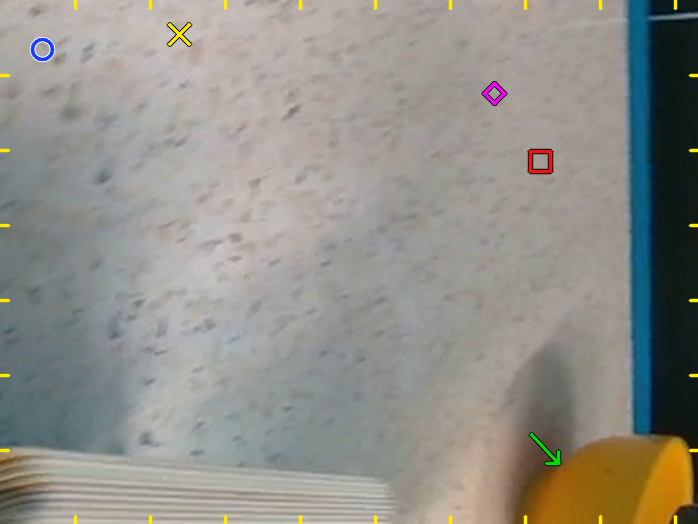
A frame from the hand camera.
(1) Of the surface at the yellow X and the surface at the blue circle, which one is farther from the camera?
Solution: the surface at the yellow X
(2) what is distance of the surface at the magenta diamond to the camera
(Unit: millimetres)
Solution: 363 millimetres
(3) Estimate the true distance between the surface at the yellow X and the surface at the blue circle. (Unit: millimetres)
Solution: 42 millimetres
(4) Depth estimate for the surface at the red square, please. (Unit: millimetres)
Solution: 414 millimetres
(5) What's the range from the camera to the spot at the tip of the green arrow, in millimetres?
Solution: 474 millimetres
